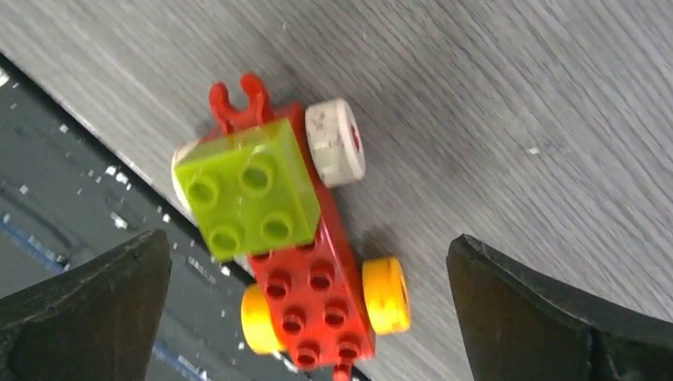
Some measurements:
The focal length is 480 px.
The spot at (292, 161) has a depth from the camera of 5.3 inches.
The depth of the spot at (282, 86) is 6.5 inches.
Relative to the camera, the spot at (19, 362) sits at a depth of 2.9 inches.
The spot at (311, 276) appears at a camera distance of 6.3 inches.
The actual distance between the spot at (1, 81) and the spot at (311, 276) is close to 5.4 inches.
